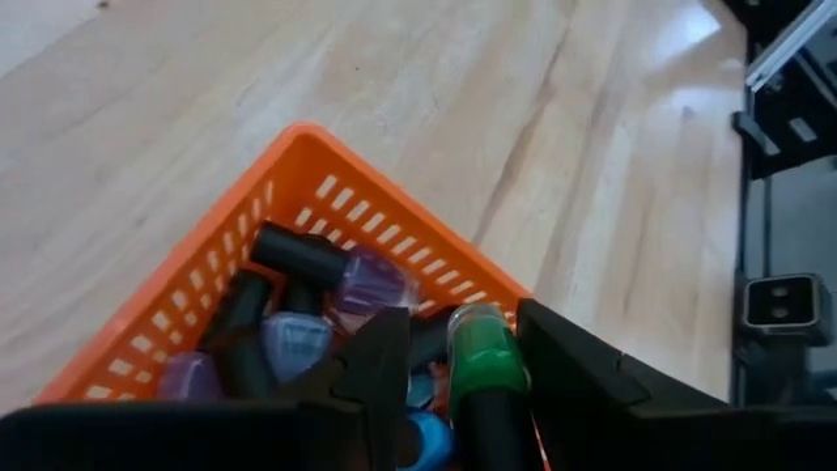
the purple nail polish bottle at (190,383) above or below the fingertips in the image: below
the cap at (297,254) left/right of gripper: left
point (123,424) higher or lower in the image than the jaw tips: lower
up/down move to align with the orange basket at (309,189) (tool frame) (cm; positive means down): -2.3
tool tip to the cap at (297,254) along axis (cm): 3.6
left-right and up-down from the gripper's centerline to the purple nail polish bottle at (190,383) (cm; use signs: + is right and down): (-7.8, 2.6)
